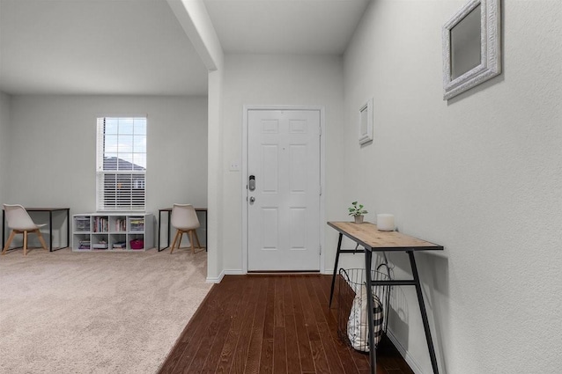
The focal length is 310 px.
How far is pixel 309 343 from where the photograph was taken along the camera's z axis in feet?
6.82

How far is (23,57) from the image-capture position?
160 inches

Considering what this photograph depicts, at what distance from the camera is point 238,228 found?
3.75m

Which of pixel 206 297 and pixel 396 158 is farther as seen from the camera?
pixel 206 297

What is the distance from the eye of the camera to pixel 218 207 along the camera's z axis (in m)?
3.51

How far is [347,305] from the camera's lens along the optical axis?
272 centimetres

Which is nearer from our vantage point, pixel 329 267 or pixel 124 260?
pixel 329 267

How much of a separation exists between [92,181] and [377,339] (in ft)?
18.2

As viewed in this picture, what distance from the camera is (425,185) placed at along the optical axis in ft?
5.48

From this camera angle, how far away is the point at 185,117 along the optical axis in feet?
18.6

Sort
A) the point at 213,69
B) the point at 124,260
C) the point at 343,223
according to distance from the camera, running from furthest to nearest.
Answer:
the point at 124,260 > the point at 213,69 > the point at 343,223

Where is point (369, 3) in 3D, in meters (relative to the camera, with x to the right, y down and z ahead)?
(0.78, -1.62, 2.75)

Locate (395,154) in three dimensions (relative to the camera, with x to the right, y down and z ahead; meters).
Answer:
(0.77, -0.22, 2.12)

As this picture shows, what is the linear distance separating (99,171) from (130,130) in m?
0.92

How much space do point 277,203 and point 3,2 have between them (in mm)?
3267

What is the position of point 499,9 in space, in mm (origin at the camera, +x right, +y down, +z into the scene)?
(772, -630, 1105)

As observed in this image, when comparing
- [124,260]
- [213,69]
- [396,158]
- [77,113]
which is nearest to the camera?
[396,158]

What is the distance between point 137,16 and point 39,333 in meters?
2.91

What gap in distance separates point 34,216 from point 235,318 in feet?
16.9

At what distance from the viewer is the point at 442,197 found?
150 centimetres

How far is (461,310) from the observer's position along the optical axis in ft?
4.39

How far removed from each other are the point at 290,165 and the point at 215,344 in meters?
2.23

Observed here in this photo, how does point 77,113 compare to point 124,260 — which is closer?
point 124,260
